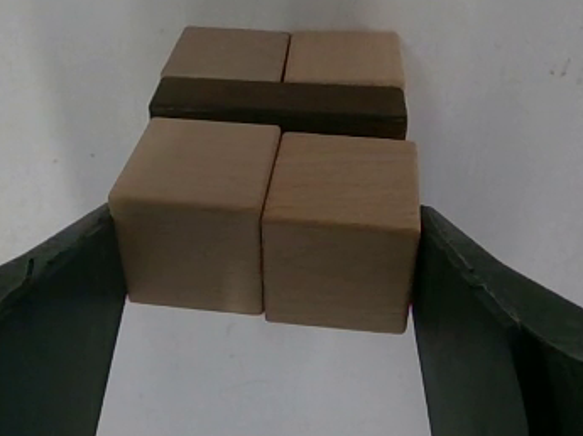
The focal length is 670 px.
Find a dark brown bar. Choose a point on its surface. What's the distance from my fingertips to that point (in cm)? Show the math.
Where the fingertips would meet: at (268, 215), depth ≈ 14.9 cm
Dark brown bar: at (296, 107), depth ≈ 15.2 cm
Forward = object depth − fingertip depth = 15.2 − 14.9 = 0.3 cm
Right of the fingertips ≈ 0.6 cm
Down from the fingertips ≈ -2.4 cm
Total distance = √(forward² + right² + down²) = √(0.3² + 0.6² + (-2.4)²) = 2.5 cm
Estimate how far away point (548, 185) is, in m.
0.21
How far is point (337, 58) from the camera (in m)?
0.17
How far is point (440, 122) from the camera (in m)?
0.20
